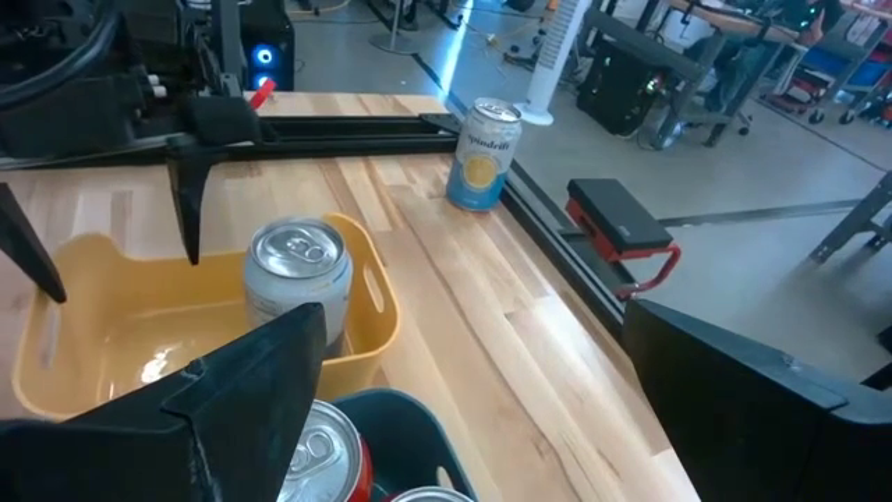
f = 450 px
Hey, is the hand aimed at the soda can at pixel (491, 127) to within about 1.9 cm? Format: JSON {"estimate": false}
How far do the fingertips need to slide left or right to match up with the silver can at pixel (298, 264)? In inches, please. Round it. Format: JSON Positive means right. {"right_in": -4}
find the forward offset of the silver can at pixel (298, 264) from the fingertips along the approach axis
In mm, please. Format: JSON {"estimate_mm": 143}
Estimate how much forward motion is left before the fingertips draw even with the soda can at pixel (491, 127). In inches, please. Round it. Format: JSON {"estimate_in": 16}
